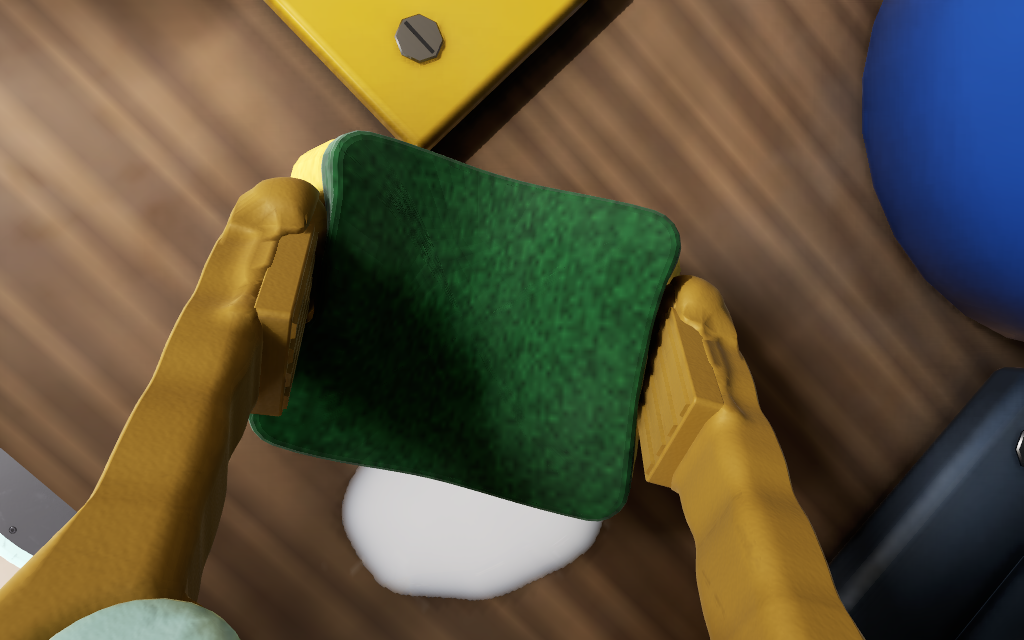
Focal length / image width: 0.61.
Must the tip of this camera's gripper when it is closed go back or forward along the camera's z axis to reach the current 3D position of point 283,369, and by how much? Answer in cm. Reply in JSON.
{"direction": "back", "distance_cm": 3.6}

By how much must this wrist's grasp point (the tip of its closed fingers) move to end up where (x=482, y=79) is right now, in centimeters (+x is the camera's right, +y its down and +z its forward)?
(-0.2, -5.5, 2.3)

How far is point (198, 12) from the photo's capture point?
0.156 meters

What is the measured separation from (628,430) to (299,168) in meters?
0.089

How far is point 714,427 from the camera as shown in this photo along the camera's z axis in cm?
10.6

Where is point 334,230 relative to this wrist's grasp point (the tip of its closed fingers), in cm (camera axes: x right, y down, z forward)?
(-2.8, -1.1, -1.7)

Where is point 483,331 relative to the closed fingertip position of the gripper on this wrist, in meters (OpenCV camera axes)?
(-0.001, 0.008, -0.002)

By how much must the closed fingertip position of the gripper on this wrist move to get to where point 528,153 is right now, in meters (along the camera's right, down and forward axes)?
(0.010, -0.039, 0.035)

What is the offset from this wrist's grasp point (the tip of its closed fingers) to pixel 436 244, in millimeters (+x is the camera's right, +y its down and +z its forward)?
(-11, -10, -5)

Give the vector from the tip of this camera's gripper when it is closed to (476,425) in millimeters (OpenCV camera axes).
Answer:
(-2, 28, -1)

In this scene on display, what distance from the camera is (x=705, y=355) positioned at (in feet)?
0.388

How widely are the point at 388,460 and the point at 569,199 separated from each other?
6.7 cm

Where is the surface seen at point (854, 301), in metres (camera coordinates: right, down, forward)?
(0.103, -0.006, 0.190)

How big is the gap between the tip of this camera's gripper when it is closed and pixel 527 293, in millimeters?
9

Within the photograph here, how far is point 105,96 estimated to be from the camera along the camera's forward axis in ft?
0.500

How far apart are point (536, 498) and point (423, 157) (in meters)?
0.074

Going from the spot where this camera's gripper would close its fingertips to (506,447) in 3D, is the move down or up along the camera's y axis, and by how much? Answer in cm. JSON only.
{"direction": "down", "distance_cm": 3.3}

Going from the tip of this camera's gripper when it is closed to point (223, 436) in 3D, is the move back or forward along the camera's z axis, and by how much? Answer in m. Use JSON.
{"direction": "back", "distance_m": 0.059}

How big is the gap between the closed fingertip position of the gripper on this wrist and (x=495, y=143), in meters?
0.053

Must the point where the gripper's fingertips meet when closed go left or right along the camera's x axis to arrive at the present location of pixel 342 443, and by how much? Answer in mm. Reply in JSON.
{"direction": "left", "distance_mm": 30}
